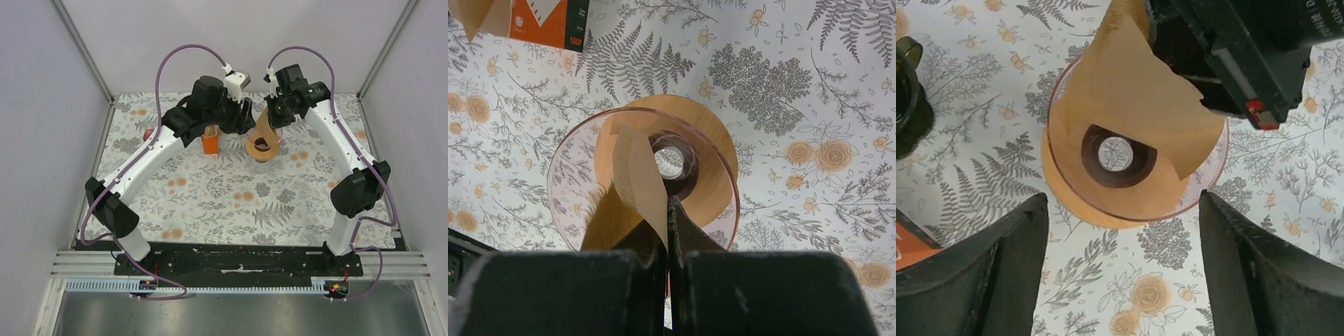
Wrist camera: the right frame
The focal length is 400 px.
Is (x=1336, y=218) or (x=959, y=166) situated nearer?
(x=959, y=166)

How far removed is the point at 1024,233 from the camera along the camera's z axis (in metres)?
0.120

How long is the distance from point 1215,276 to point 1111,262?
32.5 cm

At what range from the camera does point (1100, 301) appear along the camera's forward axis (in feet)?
1.417

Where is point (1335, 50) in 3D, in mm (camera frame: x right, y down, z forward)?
(301, -163, 548)

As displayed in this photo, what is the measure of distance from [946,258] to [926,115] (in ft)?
1.232

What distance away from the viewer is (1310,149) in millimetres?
512

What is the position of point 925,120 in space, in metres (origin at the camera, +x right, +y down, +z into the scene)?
(-0.202, -0.049, 0.419)

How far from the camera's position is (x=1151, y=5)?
158mm

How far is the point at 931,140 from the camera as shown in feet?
1.406

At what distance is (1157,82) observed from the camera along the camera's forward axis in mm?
213

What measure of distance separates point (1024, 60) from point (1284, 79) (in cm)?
36.7

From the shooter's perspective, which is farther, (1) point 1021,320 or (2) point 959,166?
(2) point 959,166

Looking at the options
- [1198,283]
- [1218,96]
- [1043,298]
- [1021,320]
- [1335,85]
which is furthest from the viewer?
[1335,85]

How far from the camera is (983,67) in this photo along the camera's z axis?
45.2 centimetres

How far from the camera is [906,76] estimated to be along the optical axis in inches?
14.50

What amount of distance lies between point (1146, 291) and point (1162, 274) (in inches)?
1.00

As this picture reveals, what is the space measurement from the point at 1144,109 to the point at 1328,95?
0.403 metres

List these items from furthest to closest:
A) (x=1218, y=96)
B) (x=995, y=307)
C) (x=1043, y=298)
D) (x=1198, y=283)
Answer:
(x=1198, y=283) → (x=1043, y=298) → (x=1218, y=96) → (x=995, y=307)

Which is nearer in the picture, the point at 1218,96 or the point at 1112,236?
the point at 1218,96

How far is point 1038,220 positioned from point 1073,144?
17.0cm

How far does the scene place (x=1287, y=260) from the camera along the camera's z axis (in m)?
0.086

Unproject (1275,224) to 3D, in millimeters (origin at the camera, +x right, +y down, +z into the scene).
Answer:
(187, 69, 484)
